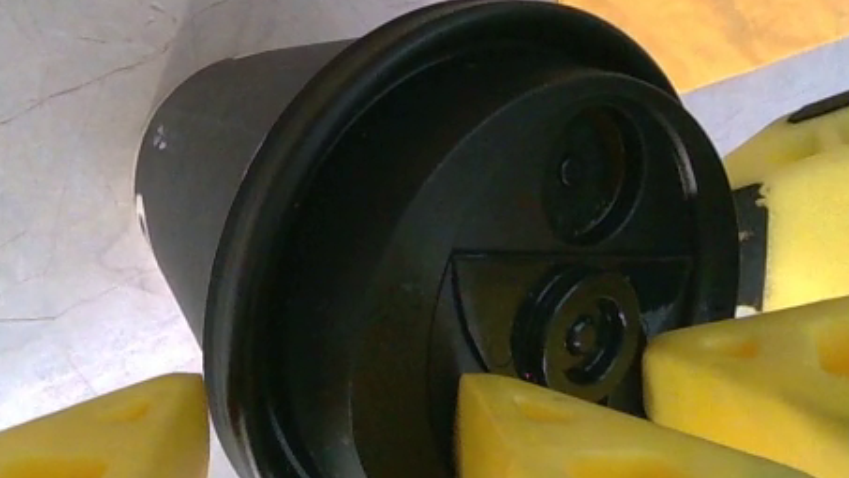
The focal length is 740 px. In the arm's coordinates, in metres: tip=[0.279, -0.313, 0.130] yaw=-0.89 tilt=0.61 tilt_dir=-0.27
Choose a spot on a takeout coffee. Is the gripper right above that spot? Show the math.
Takeout coffee: pixel (207, 171)
Going straight down, the gripper lands at: (333, 414)
Error right in the image ≈ 0.002 m
Error up in the image ≈ 0.024 m
Image right, in the arm's axes = (cos(yaw), sin(yaw)) = (cos(-0.89), sin(-0.89)) = (0.629, -0.777)
Image up, in the arm's axes = (-sin(yaw), cos(yaw)) = (0.777, 0.629)
Move = error right * image right + error up * image up = 0.002 * (0.629, -0.777) + 0.024 * (0.777, 0.629) = (0.020, 0.014) m
Target = tip + move = (0.279, -0.313) + (0.020, 0.014) = (0.299, -0.299) m
Length of the move = sqrt(0.020^2 + 0.014^2) = 0.024 m
Lined up (within 0.02 m)? 0.024 >= 0.02, so no
